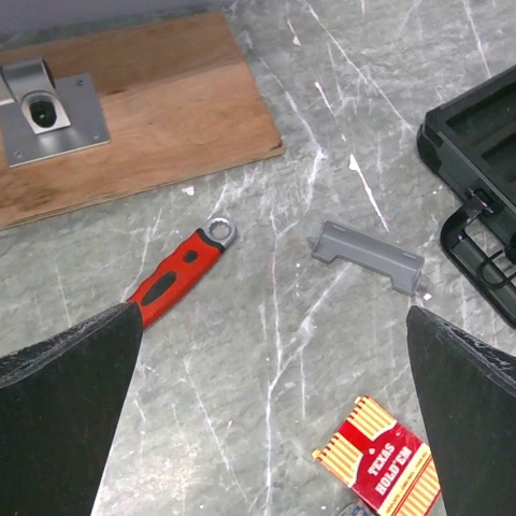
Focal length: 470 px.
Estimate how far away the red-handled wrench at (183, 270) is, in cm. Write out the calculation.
Real size: about 3.6 cm
Endpoints: (168, 255), (196, 283)
Size in the image = sqrt((196 - 168)^2 + (283 - 255)^2) = 40 px
Distance = focal length * real size / size in the image = 470 * 3.6 / 40 = 42.3 cm
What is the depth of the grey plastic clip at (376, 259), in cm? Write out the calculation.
Real size: about 10.7 cm
Endpoints: (317, 237), (422, 277)
Size in the image = sqrt((422 - 317)^2 + (277 - 237)^2) = 112 px
Distance = focal length * real size / size in the image = 470 * 10.7 / 112 = 44.9 cm
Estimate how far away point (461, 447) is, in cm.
10.1
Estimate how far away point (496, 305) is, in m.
0.436
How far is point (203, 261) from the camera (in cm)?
42.6
